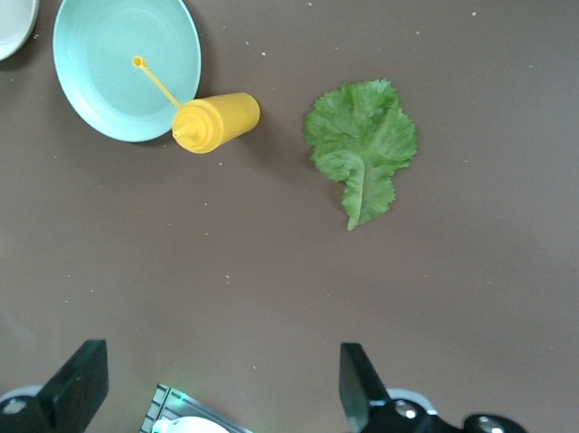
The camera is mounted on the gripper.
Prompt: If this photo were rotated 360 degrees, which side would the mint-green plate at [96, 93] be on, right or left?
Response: left

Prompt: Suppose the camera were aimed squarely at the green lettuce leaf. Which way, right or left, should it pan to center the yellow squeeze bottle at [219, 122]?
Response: left

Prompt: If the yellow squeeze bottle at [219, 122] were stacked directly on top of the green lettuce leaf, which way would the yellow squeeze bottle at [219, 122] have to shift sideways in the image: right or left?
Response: right

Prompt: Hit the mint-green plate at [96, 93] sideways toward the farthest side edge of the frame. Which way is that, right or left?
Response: right

